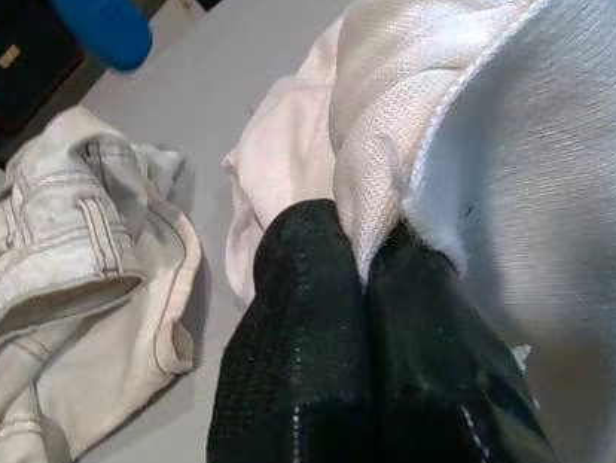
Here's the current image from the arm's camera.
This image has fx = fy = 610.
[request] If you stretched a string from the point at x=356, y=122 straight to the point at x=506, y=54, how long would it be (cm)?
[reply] 2.3 centimetres.
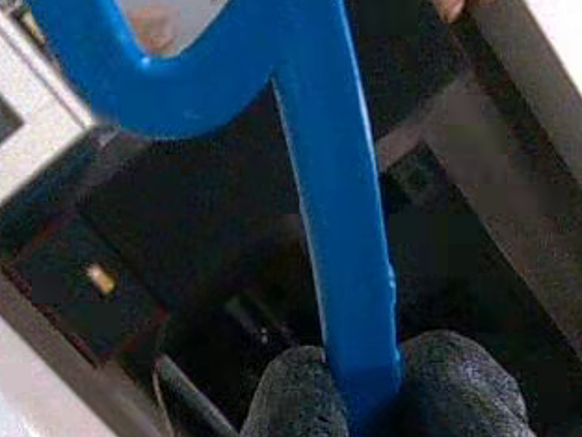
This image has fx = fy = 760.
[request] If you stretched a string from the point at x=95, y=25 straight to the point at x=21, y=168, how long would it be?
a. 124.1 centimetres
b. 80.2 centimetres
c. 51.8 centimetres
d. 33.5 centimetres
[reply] a. 124.1 centimetres
